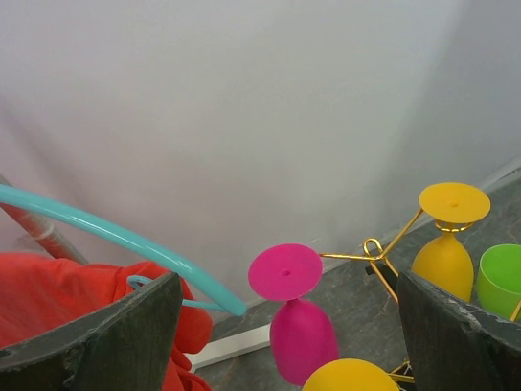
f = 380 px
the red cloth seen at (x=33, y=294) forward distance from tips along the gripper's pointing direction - 6.1 cm
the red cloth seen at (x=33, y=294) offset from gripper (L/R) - Left 19.4 cm
